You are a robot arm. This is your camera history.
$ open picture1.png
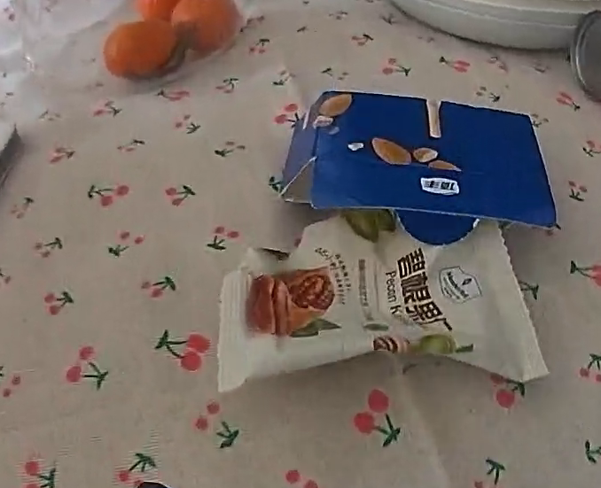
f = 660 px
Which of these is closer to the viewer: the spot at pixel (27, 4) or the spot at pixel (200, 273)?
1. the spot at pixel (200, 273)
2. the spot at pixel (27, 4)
1. the spot at pixel (200, 273)
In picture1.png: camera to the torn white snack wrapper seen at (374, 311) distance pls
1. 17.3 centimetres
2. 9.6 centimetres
1. 17.3 centimetres
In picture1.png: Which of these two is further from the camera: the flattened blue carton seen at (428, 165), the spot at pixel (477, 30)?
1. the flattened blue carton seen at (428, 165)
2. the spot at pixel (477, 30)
2. the spot at pixel (477, 30)
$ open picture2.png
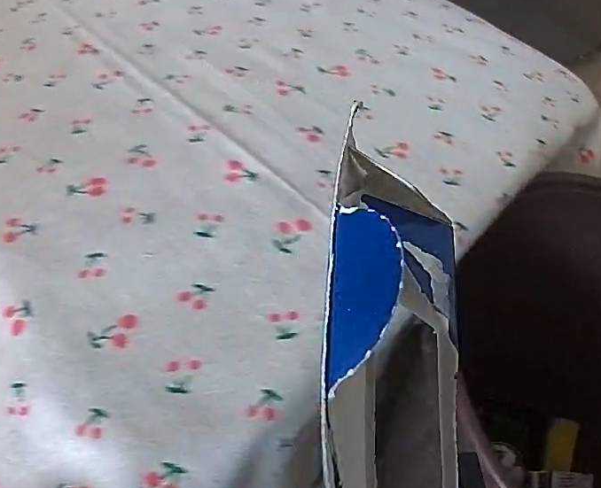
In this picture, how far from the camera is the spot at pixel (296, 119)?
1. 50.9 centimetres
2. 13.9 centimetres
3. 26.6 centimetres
3. 26.6 centimetres
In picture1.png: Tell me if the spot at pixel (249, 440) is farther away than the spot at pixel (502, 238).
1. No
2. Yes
1. No
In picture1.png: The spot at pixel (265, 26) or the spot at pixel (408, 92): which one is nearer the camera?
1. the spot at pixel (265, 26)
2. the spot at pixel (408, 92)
2. the spot at pixel (408, 92)
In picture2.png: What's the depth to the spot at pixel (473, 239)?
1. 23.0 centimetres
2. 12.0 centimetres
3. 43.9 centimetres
1. 23.0 centimetres
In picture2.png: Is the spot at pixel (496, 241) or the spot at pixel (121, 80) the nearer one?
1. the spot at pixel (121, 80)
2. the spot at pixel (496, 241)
1. the spot at pixel (121, 80)
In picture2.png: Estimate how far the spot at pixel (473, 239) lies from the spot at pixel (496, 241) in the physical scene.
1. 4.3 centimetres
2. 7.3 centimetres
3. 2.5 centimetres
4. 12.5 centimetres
4. 12.5 centimetres
